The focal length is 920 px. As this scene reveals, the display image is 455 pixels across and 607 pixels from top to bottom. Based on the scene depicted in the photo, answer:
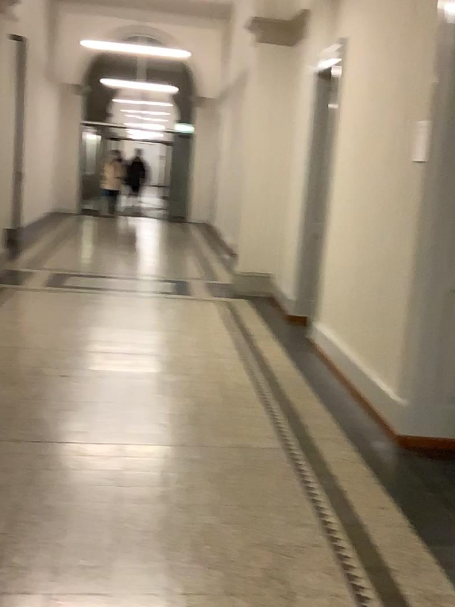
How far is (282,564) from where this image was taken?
10.8 ft

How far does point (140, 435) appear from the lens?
184 inches

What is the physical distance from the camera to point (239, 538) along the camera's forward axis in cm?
349

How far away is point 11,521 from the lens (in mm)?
3520

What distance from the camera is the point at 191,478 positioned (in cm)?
411

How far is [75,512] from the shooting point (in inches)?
143
